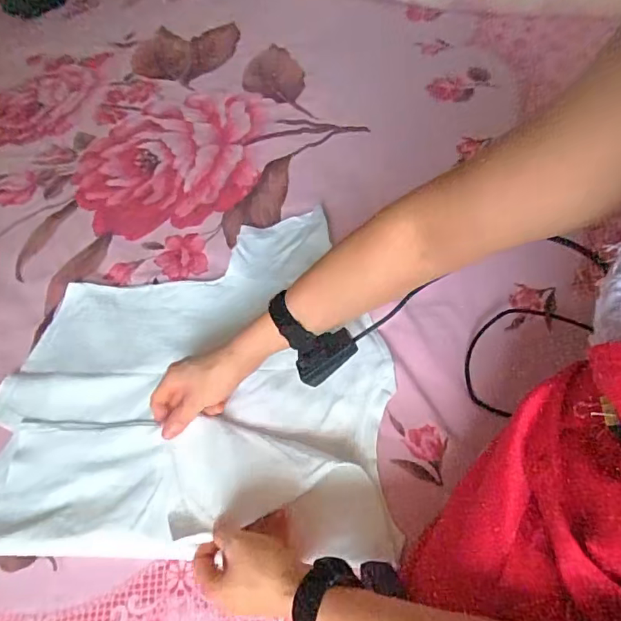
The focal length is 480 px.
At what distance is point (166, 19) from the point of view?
1.477 m

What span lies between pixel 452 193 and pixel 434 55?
2.847 ft

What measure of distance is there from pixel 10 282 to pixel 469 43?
1.008 m

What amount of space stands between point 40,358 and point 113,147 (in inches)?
19.44

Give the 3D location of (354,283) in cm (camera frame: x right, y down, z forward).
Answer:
(4.2, -2.5, 43.6)

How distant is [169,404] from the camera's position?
1.867ft

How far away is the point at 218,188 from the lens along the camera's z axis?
852 mm

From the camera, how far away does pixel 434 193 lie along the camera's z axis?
360 millimetres

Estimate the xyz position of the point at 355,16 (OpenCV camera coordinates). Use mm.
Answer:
(113, -710, 1156)

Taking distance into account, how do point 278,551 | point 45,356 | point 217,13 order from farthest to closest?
point 217,13
point 45,356
point 278,551

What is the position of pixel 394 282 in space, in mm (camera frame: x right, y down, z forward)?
(77, -25, 428)

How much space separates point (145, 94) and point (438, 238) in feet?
3.093

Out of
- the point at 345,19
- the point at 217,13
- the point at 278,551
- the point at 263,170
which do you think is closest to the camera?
the point at 278,551

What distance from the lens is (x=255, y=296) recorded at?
0.706 meters

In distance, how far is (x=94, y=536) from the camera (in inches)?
20.32

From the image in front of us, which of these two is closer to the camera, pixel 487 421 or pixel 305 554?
pixel 305 554

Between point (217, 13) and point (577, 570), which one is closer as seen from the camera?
point (577, 570)

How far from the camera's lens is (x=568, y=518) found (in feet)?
1.103

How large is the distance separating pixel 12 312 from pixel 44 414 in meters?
0.237

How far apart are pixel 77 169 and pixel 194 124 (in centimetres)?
23.8

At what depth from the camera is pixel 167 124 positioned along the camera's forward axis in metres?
1.003

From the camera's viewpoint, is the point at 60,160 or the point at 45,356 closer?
the point at 45,356

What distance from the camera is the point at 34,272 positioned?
81.0 cm
